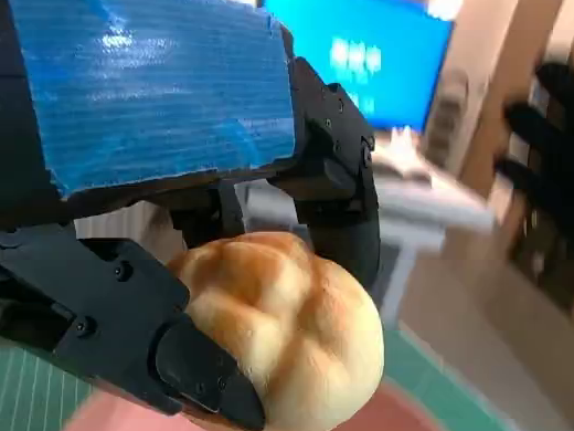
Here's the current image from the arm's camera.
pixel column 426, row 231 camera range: 43.6 in.
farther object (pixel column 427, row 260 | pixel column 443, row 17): Pixel column 427, row 260.
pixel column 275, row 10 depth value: 42.4 in.
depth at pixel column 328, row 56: 45.6 in.
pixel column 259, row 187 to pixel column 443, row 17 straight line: 27.7 in.
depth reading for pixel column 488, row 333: 81.9 in.
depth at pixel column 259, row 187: 42.0 in.
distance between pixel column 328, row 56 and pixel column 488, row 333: 63.7 in.
